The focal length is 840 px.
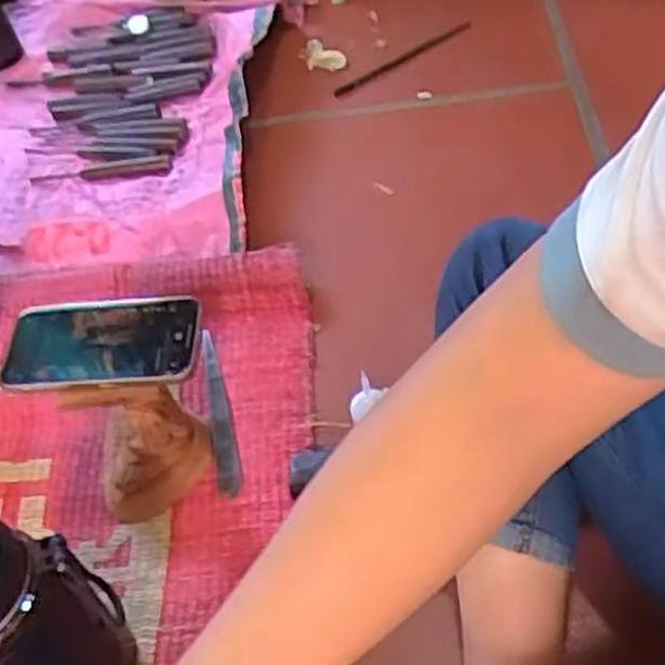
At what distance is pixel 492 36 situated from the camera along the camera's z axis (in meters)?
1.155

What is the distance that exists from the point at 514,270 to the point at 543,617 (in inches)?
11.79

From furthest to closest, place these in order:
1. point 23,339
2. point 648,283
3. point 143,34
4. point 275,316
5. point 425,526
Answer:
point 143,34 → point 275,316 → point 23,339 → point 425,526 → point 648,283

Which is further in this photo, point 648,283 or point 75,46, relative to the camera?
point 75,46

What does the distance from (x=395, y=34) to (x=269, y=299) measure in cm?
48.3

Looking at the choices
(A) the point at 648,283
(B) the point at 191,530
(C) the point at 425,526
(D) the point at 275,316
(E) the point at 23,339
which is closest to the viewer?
(A) the point at 648,283

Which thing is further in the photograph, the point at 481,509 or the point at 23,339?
the point at 23,339

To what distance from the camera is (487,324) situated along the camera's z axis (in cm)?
34.2

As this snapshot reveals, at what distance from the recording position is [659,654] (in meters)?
0.628

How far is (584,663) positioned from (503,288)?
1.364ft

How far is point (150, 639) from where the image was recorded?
0.697 meters

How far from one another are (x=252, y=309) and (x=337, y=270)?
0.344 ft

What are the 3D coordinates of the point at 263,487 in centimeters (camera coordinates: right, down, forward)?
(-6.1, 14.1, 77.2)

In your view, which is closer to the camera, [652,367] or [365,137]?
[652,367]

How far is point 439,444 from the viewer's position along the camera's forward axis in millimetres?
337

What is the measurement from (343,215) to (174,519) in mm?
423

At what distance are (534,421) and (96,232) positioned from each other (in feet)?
2.400

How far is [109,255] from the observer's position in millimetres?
944

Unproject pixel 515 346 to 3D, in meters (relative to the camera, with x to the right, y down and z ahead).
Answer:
(0.072, 0.005, 0.326)

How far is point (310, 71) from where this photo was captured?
1.127m

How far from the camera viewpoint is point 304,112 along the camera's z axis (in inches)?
42.67

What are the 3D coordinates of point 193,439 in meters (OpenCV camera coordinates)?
(-0.123, 0.097, 0.774)

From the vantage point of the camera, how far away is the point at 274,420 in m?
0.808
